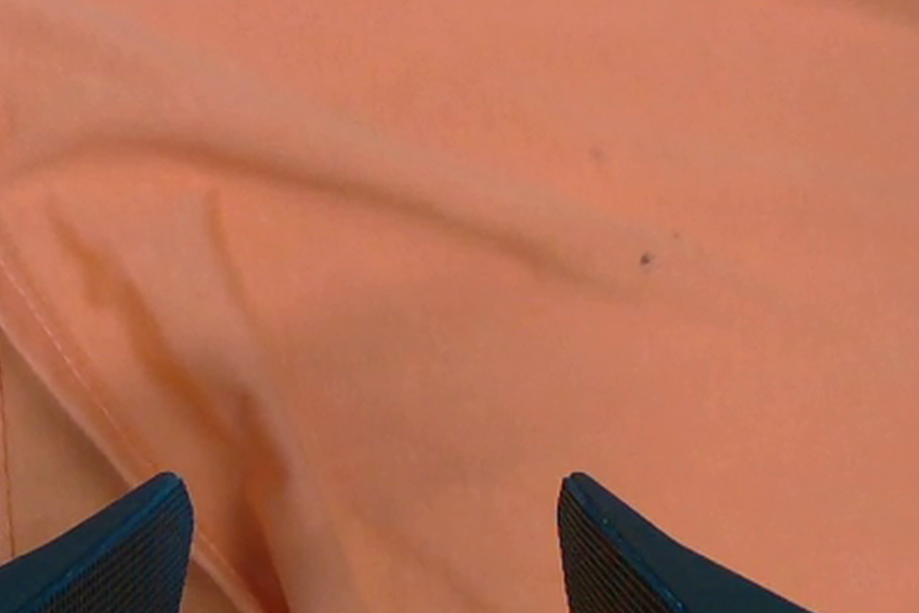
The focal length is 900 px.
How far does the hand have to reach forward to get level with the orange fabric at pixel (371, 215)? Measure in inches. 4.3
